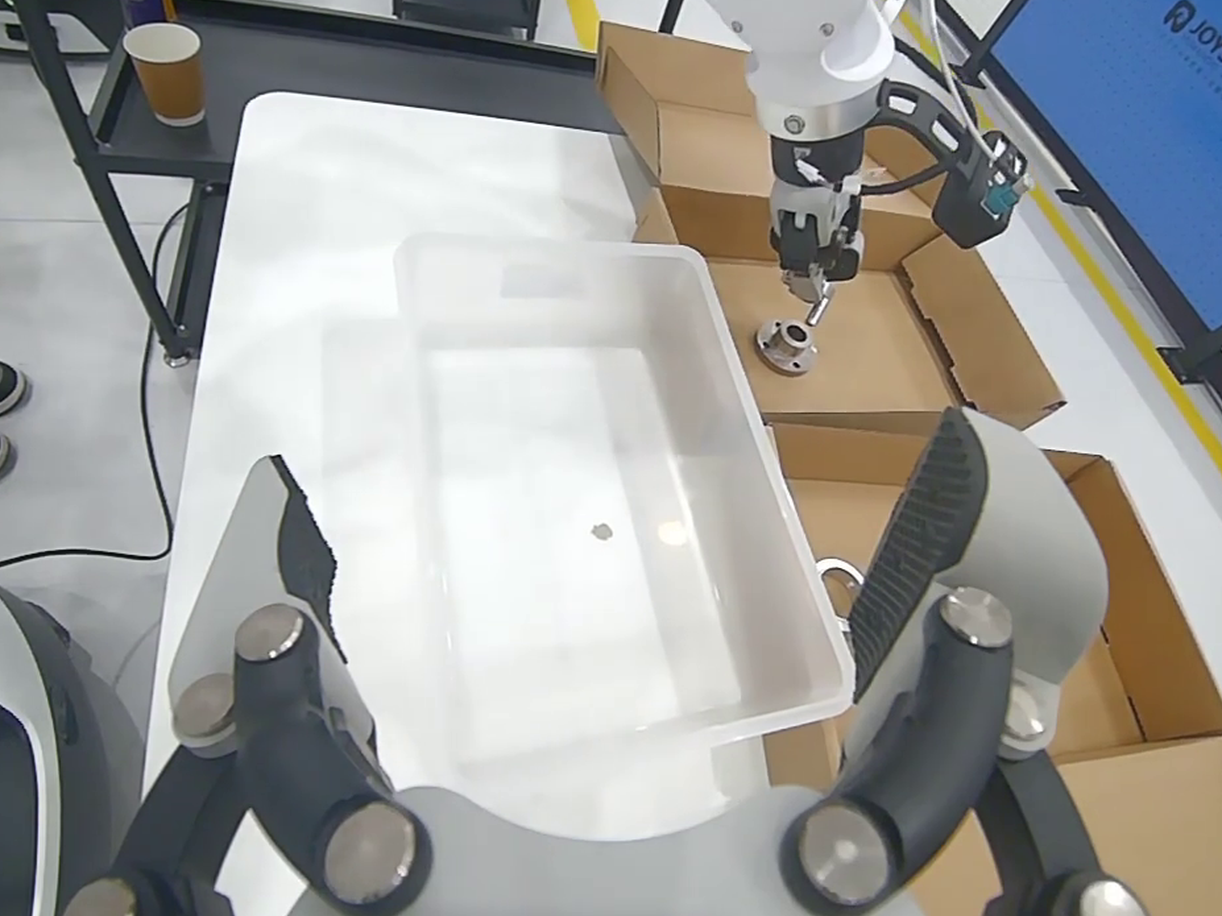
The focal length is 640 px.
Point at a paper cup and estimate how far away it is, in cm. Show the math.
Position in the image: (161, 50)
Edges: (153, 24), (197, 122)
Apparent size = sqrt((197 - 153)**2 + (122 - 24)**2) = 107 px
Real size ~ 11.1 cm
Depth = focal length * real size / apparent size = 640 * 11.1 / 107 = 66.4 cm
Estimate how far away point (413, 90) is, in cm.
84.6
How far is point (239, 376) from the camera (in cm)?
37.1
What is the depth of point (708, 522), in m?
0.406
